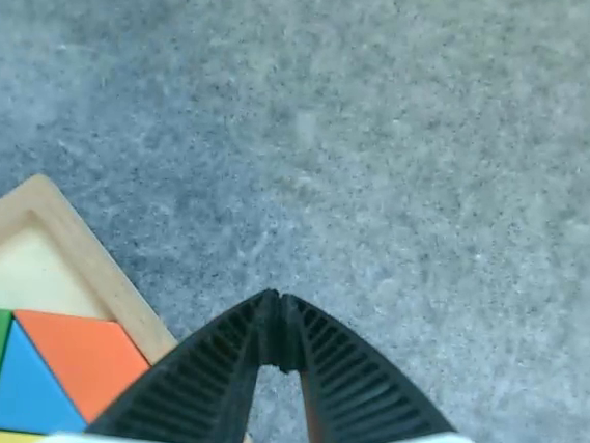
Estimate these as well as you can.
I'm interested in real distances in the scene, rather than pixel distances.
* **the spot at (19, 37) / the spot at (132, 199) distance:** 0.080 m
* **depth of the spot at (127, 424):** 0.080 m
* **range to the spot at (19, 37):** 0.187 m
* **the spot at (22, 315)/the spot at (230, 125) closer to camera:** the spot at (22, 315)
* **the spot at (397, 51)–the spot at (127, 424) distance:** 0.172 m
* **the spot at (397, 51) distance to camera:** 0.196 m
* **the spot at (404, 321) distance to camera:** 0.174 m
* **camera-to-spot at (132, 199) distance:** 0.177 m
